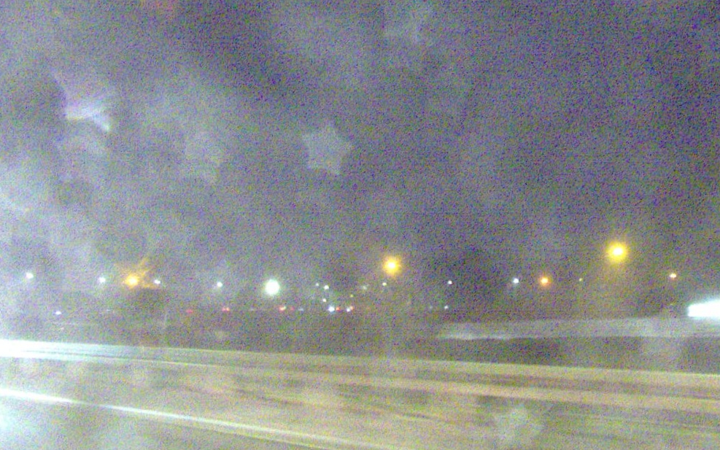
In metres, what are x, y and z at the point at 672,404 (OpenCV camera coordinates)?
(2.48, 1.38, 5.51)

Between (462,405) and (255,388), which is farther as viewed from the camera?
(255,388)

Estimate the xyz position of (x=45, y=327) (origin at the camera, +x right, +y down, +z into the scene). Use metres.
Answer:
(-11.16, 3.62, 26.72)

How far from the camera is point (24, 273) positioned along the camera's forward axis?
39.7m

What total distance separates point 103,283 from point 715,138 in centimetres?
2176

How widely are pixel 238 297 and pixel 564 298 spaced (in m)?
9.50

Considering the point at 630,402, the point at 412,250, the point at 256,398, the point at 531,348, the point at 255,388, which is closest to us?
the point at 630,402

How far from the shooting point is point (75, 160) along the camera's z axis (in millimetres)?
3243

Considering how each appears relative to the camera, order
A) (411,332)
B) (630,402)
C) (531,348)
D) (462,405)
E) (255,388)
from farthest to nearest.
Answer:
1. (411,332)
2. (531,348)
3. (255,388)
4. (462,405)
5. (630,402)

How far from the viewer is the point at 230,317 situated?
17098 mm

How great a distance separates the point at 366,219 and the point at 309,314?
6.67m

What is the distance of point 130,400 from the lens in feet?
34.3

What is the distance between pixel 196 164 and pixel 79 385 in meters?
10.7

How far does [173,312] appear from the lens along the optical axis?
18.7m

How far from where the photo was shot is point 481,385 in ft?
22.0

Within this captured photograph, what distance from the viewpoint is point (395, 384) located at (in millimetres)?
7415

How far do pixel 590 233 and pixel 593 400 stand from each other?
301 inches

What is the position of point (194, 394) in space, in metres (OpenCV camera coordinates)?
(-2.36, 2.37, 10.50)

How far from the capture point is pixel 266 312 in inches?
634

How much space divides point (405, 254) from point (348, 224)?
2056mm

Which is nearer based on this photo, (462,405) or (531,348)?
(462,405)

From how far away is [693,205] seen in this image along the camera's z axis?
13.3 metres

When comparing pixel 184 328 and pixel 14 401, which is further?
pixel 184 328
